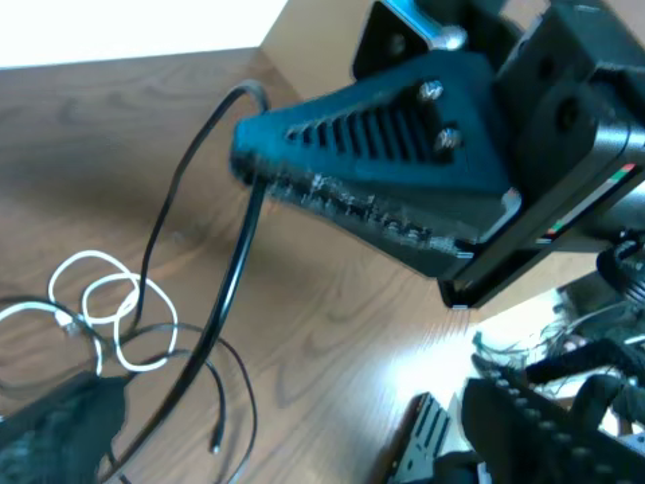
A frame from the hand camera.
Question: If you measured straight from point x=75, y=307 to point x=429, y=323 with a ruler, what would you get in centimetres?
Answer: 63.1

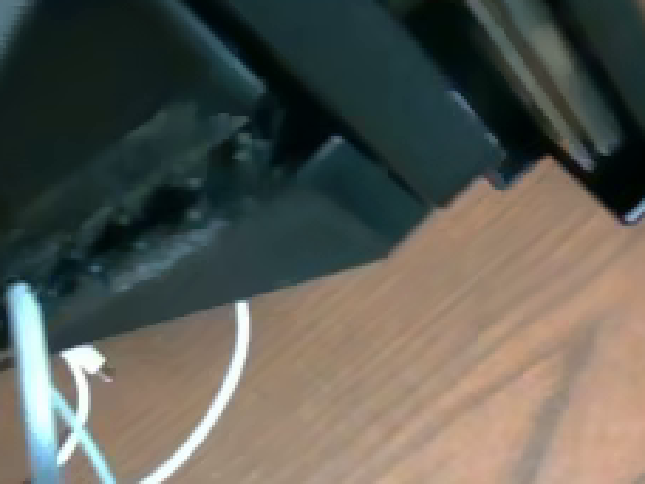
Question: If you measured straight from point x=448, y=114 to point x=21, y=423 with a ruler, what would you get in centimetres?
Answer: 30.3

